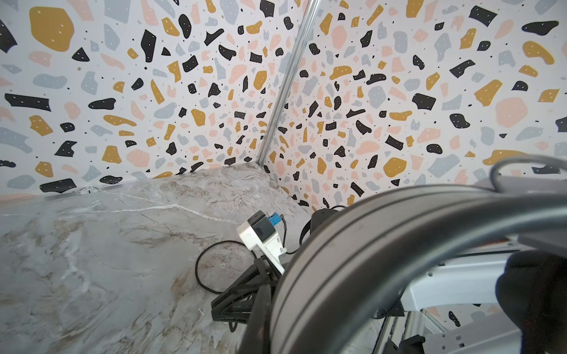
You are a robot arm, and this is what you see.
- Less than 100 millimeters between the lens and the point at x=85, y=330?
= No
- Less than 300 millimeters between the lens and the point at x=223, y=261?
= No
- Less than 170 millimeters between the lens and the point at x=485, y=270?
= No
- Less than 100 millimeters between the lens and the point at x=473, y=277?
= No
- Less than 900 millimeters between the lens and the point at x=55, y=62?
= Yes
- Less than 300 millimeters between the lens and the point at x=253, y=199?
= No
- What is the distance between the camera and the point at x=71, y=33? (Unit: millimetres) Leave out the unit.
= 365
